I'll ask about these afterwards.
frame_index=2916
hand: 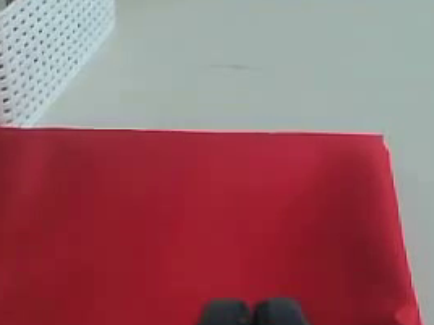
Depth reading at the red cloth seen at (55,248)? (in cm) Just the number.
39.2
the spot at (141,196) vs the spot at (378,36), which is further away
spot at (378,36)
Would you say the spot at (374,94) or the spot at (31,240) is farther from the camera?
spot at (374,94)
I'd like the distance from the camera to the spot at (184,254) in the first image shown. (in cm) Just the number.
38.8
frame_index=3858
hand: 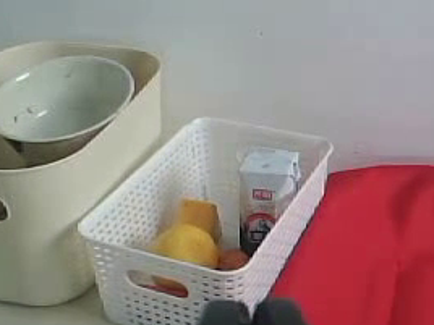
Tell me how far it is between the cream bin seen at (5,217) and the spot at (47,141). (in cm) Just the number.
6.8
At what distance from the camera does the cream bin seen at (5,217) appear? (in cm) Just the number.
64.1
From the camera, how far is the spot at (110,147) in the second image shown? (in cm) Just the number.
66.6
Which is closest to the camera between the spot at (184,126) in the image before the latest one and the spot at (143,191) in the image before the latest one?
spot at (143,191) in the image before the latest one
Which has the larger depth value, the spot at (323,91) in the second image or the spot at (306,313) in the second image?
spot at (323,91) in the second image
